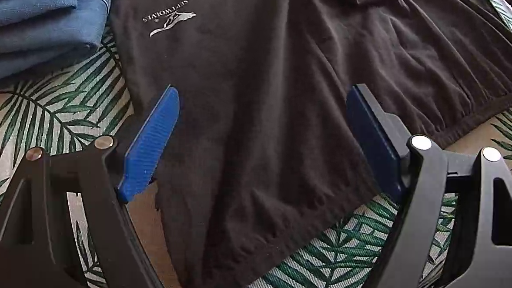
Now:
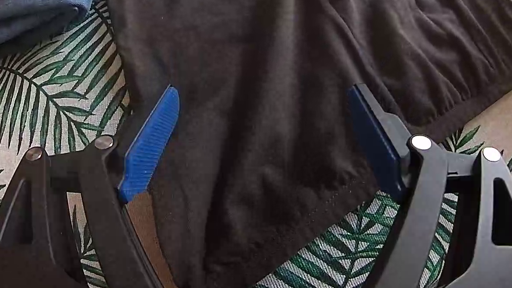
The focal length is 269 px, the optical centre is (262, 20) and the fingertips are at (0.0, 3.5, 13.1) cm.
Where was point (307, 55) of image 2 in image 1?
[295, 90]
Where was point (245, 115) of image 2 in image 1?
[240, 143]
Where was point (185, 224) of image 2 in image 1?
[188, 232]
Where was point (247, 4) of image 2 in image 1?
[242, 43]
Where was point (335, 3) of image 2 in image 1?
[321, 44]
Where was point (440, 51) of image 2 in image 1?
[418, 86]
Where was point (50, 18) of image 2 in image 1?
[63, 53]
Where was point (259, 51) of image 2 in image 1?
[252, 87]
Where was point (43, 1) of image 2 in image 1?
[57, 38]
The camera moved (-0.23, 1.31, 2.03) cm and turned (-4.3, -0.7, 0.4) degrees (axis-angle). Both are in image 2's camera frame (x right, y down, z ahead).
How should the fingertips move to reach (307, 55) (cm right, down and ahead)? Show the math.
Match in image 1: (295, 90)
Lens distortion: too large to triangulate
Depth: about 14.1 cm
Right of the camera = (x - centre x) * depth / focal length = (307 - 262) * 14.1 / 269 = 2.4 cm
Down from the camera = (y - centre y) * depth / focal length = (55 - 20) * 14.1 / 269 = 1.8 cm
Offset = (right, down, depth) - fingertips = (2.4, 1.8, 14.1) - (0.0, 3.5, 13.1) = (2.4, -1.7, 1.0) cm
Is that point where the fingertips would close? maybe
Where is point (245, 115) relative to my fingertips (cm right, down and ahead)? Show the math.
Match in image 1: (240, 143)
Lens distortion: small
Without the rotation = (240, 143) rotated by (4.3, 0.7, -0.4) degrees = (245, 119)
Disparity in y = 119 - 115 = 4 px, too small to triangulate
Depth: about 11.9 cm
Right of the camera: about -0.8 cm
Down from the camera: about 4.4 cm
Offset = (right, down, depth) - fingertips = (-0.8, 4.4, 11.9) - (0.0, 3.5, 13.1) = (-0.8, 0.9, -1.2) cm
Is that point where the fingertips would close? yes
